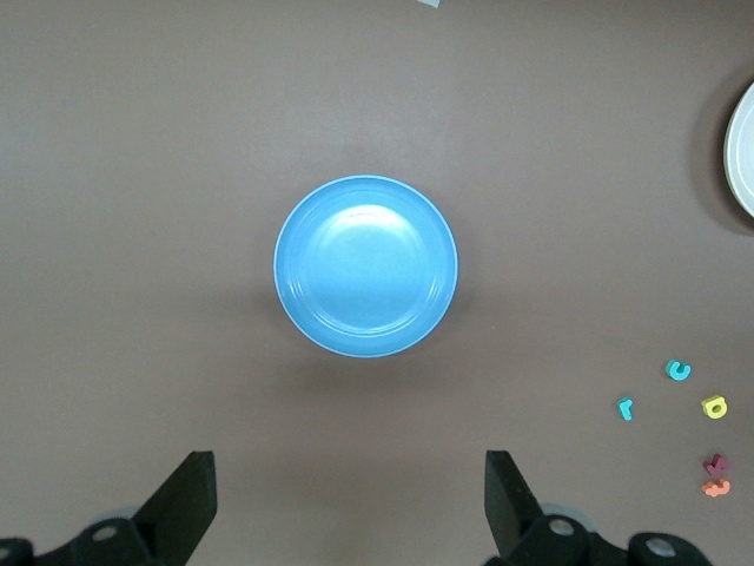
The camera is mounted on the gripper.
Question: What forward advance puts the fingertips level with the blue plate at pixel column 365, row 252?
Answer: In the pointing direction, the distance still to close between the jaws and the blue plate at pixel column 365, row 252 is 13.8 inches.

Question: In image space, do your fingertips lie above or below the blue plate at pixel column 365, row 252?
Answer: The fingertips appear below the blue plate at pixel column 365, row 252 in the picture.

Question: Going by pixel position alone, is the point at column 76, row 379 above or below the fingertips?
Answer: The point at column 76, row 379 appears above the fingertips in the image.

